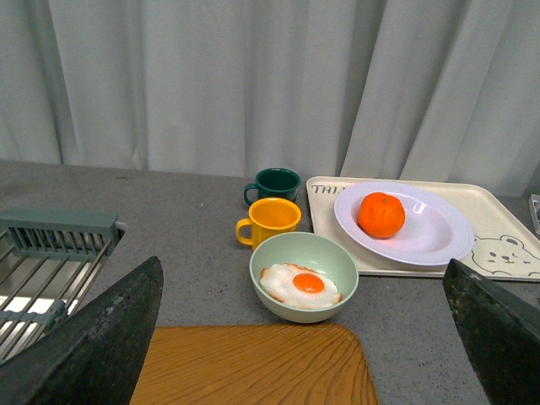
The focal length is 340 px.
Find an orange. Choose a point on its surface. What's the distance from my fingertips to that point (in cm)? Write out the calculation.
Where the fingertips would meet: at (299, 278), depth: about 10.2 cm
Orange: at (381, 214), depth: about 52.9 cm
Forward = object depth - fingertip depth = 52.9 - 10.2 = 42.7 cm
Right of the fingertips: about 16.7 cm
Down from the fingertips: about -1.0 cm
Straight-line distance = sqrt(forward^2 + right^2 + down^2) = sqrt(42.7^2 + 16.7^2 + (-1.0)^2) = 45.9 cm
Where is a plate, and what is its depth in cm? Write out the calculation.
Location: (435, 235)
Edges: (335, 200), (472, 246)
Apparent size = sqrt((472 - 335)^2 + (246 - 200)^2) = 145 px
Physical size: about 22.9 cm
Distance from the camera = focal length * physical size / apparent size = 340 * 22.9 / 145 = 53.7 cm
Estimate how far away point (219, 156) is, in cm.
69.6
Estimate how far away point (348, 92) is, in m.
0.616
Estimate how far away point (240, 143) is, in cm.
67.5
